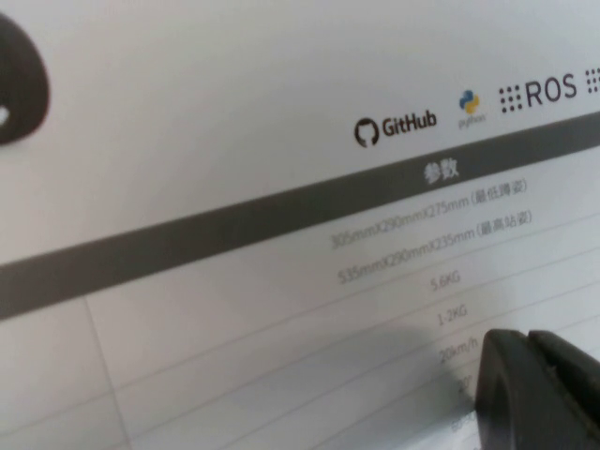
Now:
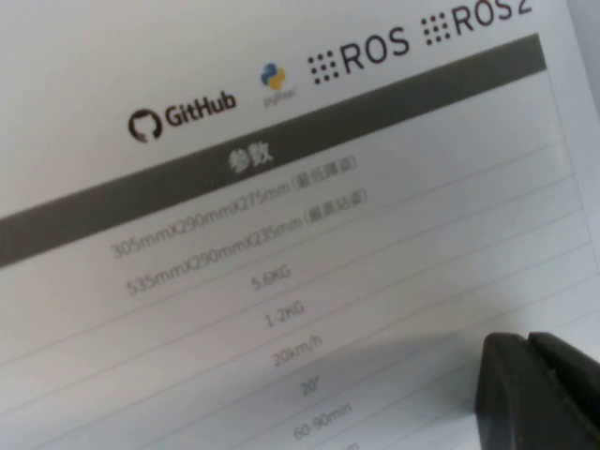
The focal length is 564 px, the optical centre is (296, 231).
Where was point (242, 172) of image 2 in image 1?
[433, 184]
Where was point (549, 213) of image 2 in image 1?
out of view
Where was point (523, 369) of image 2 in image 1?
on the gripper
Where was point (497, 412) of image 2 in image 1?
on the gripper
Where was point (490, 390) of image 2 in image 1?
on the gripper
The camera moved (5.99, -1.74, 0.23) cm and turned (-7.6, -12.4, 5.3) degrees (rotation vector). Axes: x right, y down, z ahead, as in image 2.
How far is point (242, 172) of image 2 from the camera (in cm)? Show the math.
In image 1: (433, 184)
Lens distortion: small
Corrected for the turn = (433, 184) rotated by (7.6, 12.4, -5.3) degrees = (567, 80)
Shift in x = 567 - 242 = 325 px
Pixels from centre = 567 - 296 = 271 px
Depth = (focal length * move right - pixels from centre * move ahead) / shift = (564 * 5.99 - 271 * 0.23) / 325 = (3378.36 - 62.33) / 325 = 3316.03 / 325 = 10.2 cm
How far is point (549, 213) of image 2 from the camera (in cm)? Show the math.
In image 1: out of view, so can't triangulate
Depth by eye ≈ 13.1 cm
